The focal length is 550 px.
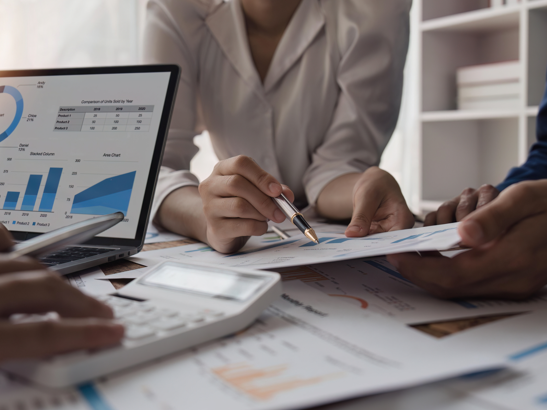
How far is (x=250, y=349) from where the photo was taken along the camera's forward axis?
384mm

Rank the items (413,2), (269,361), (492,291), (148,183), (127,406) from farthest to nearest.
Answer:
(413,2) → (148,183) → (492,291) → (269,361) → (127,406)

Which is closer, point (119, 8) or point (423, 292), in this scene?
point (423, 292)

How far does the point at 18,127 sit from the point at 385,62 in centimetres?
80

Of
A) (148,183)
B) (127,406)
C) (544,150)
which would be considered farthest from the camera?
(544,150)

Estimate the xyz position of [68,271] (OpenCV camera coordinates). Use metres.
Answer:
(-0.22, 0.07, 0.61)

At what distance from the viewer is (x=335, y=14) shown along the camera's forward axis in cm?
128

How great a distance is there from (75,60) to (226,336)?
223cm

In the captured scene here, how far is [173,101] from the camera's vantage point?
777 millimetres

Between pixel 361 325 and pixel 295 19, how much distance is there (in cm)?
101

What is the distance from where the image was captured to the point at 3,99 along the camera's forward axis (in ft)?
2.84

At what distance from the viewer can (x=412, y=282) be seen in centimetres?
53

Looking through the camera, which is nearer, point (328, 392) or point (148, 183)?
point (328, 392)

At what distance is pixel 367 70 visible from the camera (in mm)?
1258

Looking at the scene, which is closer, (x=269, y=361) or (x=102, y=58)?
(x=269, y=361)

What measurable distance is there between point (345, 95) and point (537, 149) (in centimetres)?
43

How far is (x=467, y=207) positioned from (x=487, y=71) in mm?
1673

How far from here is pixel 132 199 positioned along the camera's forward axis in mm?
740

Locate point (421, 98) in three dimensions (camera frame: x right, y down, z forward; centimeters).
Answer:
(65, -47, 239)

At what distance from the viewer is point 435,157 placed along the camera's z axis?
98.0 inches

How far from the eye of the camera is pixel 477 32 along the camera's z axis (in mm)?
2477

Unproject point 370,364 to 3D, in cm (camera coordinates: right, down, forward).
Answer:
(6, 10, 34)

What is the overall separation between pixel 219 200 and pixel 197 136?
78cm
